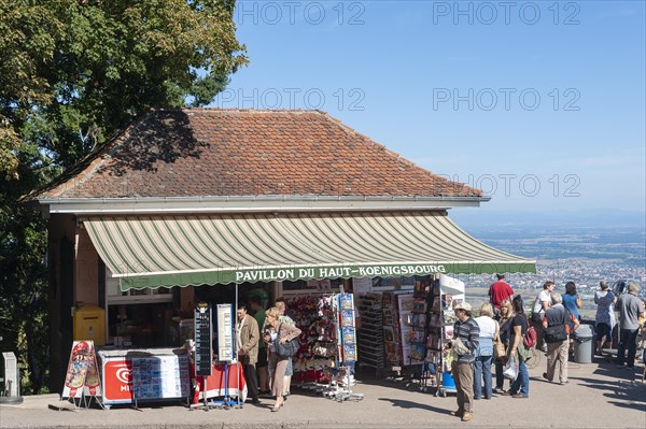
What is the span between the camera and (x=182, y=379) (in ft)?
44.9

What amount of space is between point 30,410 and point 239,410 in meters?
3.26

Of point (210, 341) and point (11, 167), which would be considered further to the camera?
point (11, 167)

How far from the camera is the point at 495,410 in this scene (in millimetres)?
13273

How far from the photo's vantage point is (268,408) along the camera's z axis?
13.5 meters

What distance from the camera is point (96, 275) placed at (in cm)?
1620

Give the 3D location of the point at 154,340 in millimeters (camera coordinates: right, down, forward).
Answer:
(-3273, 2447, 16703)

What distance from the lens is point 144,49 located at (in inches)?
675

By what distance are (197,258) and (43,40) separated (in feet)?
16.3

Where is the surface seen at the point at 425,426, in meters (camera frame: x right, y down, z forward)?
(1.47, 3.03, 12.29)

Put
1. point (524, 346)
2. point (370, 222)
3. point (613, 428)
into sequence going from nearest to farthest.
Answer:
1. point (613, 428)
2. point (524, 346)
3. point (370, 222)

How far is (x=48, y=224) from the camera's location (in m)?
20.6

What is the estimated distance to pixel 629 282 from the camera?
58.7ft

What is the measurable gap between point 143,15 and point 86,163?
325 centimetres

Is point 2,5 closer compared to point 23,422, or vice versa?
point 23,422

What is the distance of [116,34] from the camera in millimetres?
17609

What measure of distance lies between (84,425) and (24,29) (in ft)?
23.5

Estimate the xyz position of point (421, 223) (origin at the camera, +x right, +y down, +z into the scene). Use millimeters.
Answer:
(1991, 174, 17375)

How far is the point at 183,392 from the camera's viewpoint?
44.8ft

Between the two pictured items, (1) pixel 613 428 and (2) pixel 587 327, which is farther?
(2) pixel 587 327

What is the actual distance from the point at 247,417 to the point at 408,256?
417cm

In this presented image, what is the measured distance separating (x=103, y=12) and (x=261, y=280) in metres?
7.42

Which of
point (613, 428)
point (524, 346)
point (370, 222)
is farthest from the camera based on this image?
point (370, 222)
